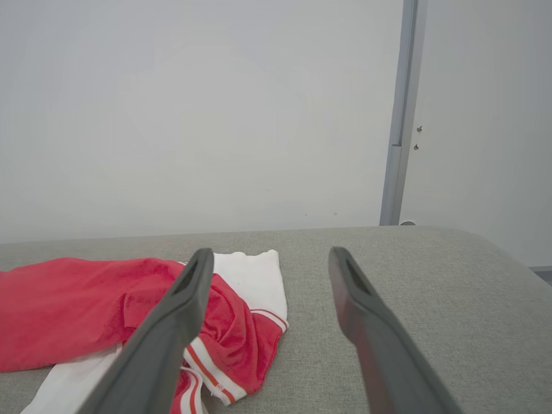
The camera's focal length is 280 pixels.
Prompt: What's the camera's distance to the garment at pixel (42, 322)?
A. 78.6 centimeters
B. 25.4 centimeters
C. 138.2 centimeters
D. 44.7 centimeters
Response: B

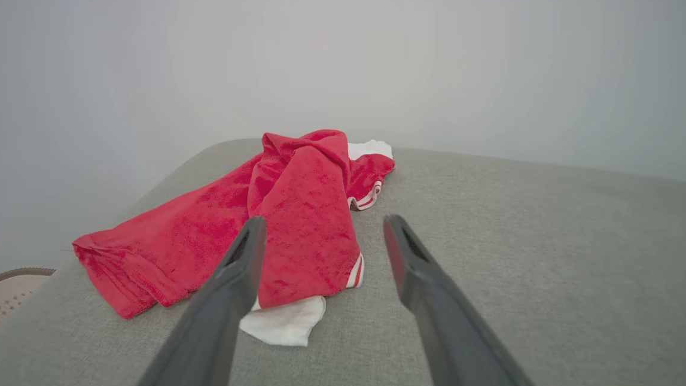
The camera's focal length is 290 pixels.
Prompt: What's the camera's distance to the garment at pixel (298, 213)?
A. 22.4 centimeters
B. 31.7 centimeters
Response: A

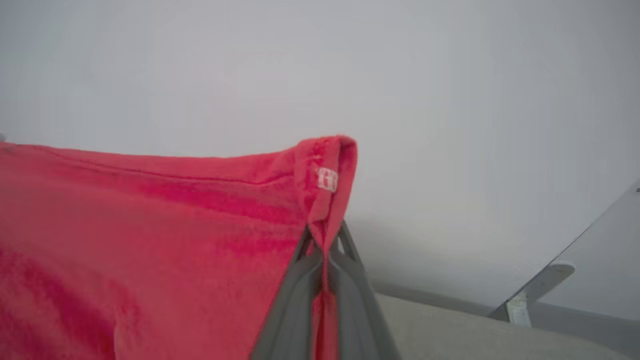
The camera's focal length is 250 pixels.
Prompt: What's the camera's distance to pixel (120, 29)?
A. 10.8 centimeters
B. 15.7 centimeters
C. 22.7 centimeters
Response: C

